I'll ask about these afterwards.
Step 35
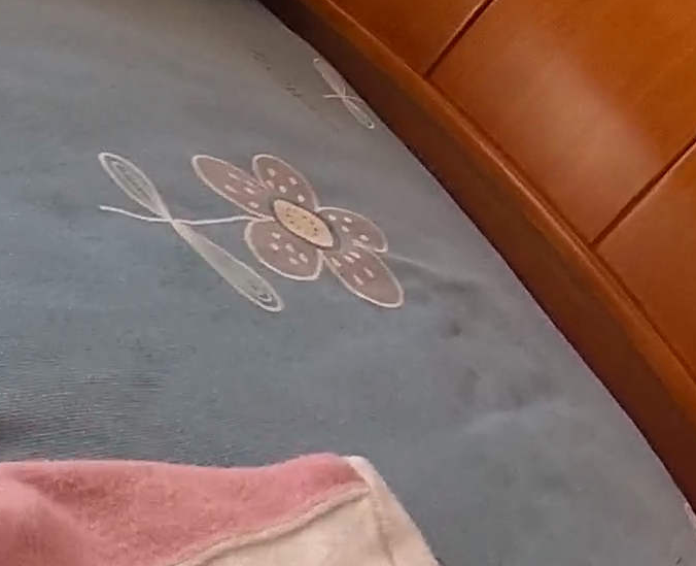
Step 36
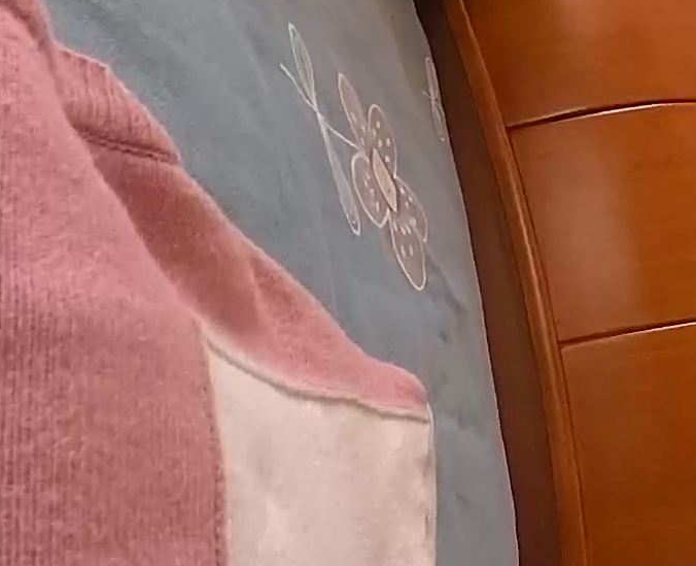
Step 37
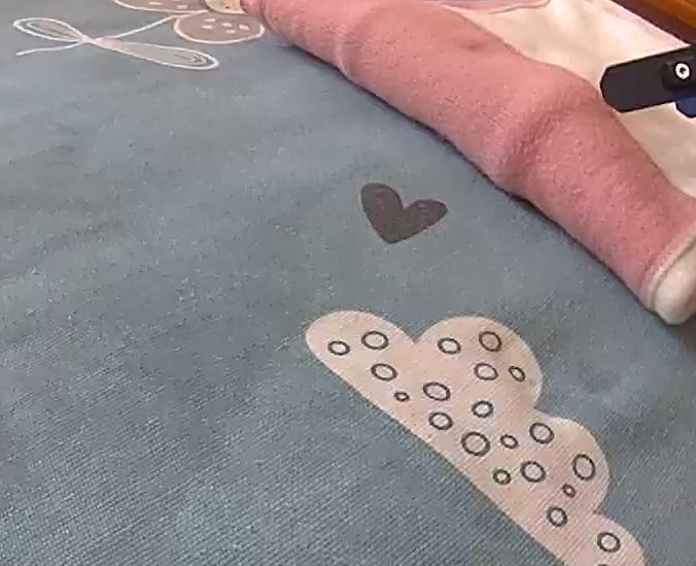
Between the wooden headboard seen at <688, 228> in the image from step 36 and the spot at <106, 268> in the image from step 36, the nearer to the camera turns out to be the spot at <106, 268> in the image from step 36.
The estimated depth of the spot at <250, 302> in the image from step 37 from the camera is 256 mm.
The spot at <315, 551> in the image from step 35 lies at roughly 231 mm from the camera.
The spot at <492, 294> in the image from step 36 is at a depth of 829 mm.
